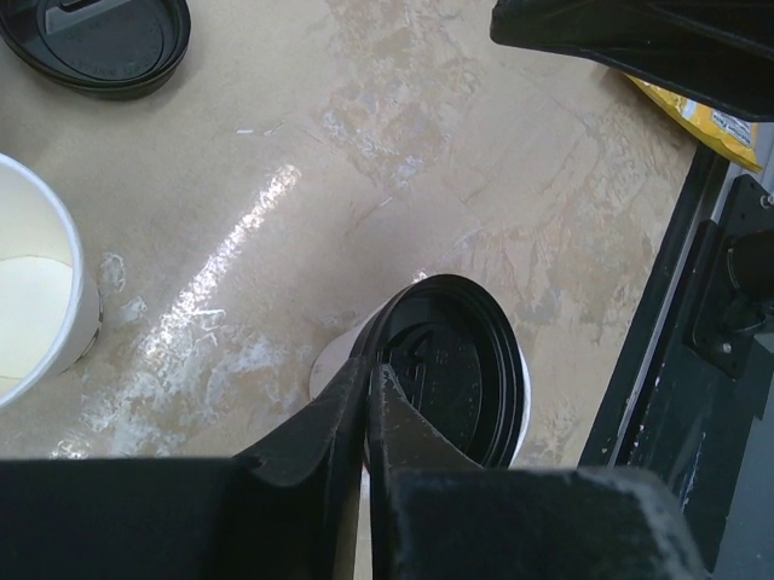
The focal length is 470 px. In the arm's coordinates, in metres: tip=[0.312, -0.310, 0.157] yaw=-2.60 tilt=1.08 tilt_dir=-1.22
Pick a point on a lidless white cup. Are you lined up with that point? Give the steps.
Lidless white cup: pixel (74, 308)
Going straight down, the gripper lands at: (297, 380)
Offset right in the picture ~ -0.090 m
Offset up in the picture ~ 0.019 m
Picture right, in the arm's axes = (cos(yaw), sin(yaw)) = (cos(-2.60), sin(-2.60)) = (-0.857, -0.516)
Picture up, in the arm's axes = (-sin(yaw), cos(yaw)) = (0.516, -0.857)
Move = offset right * picture right + offset up * picture up = -0.090 * (-0.857, -0.516) + 0.019 * (0.516, -0.857) = (0.087, 0.030) m
Goal = tip + move = (0.312, -0.310) + (0.087, 0.030) = (0.399, -0.280) m
Length of the move = sqrt(0.087**2 + 0.030**2) = 0.092 m
Lined up (within 0.02 m)? 0.092 >= 0.02, so no
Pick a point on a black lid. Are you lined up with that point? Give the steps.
Black lid: pixel (111, 48)
Going straight down, the gripper lands at: (297, 380)
Offset right in the picture ~ -0.113 m
Offset up in the picture ~ 0.175 m
Picture right, in the arm's axes = (cos(yaw), sin(yaw)) = (cos(-2.60), sin(-2.60)) = (-0.857, -0.516)
Picture up, in the arm's axes = (-sin(yaw), cos(yaw)) = (0.516, -0.857)
Move = offset right * picture right + offset up * picture up = -0.113 * (-0.857, -0.516) + 0.175 * (0.516, -0.857) = (0.187, -0.092) m
Goal = tip + move = (0.312, -0.310) + (0.187, -0.092) = (0.499, -0.402) m
Length of the move = sqrt(0.187**2 + (-0.092)**2) = 0.208 m
Lined up (within 0.02 m)? 0.208 >= 0.02, so no
